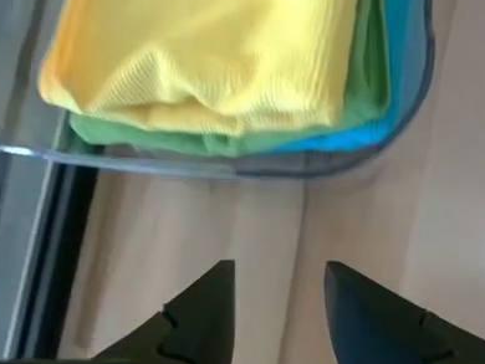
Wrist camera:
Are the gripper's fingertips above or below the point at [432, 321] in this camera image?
above
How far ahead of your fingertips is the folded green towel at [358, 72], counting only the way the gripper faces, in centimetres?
about 5 cm
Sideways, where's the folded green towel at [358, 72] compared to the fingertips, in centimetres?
3 cm right
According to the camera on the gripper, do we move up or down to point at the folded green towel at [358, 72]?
up
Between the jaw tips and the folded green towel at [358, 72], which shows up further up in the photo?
the folded green towel at [358, 72]
